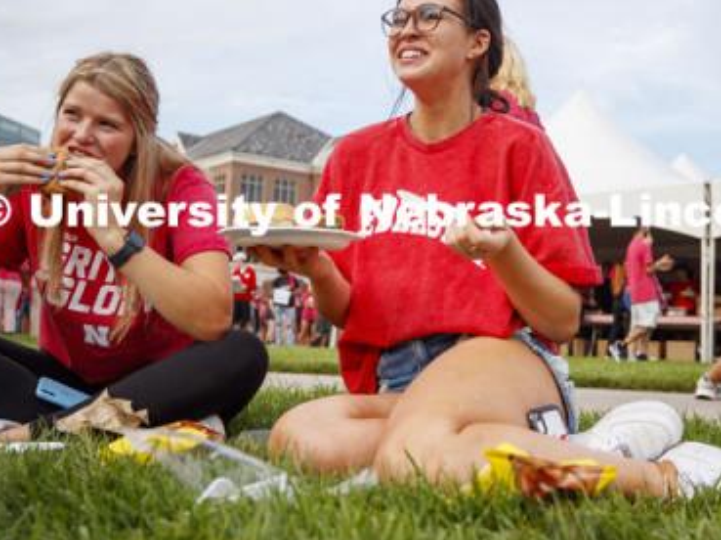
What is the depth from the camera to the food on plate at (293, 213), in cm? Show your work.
Edge pixels: (242, 216), (342, 217)
True size parallel to the image plane ≈ 26.9 cm
Size in the image = √((342 - 242)² + (217 - 216)²) = 100 px
Focal length ≈ 880 px
Depth = focal length · true size / size in the image = 880 · 26.9 / 100 = 236.7 cm
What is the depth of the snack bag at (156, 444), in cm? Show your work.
Edge pixels: (102, 451), (223, 431)
True size parallel to the image plane ≈ 26.7 cm
Size in the image = √((223 - 102)² + (451 - 431)²) = 123 px
Depth = focal length · true size / size in the image = 880 · 26.7 / 123 = 191.0 cm
